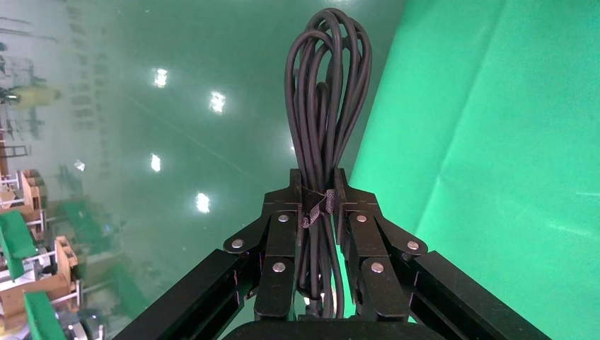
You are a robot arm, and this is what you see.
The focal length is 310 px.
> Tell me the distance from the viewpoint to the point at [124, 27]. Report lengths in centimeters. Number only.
83.4
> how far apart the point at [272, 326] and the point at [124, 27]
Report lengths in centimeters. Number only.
99.9
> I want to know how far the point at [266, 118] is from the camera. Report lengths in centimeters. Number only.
55.9
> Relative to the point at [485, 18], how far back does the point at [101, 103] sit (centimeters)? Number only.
69.3
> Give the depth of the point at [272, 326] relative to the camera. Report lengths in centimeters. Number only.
7.0
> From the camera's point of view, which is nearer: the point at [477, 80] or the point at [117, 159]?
point at [477, 80]
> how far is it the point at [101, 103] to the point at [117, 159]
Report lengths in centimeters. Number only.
19.6
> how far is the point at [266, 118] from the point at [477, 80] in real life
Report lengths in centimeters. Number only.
33.8
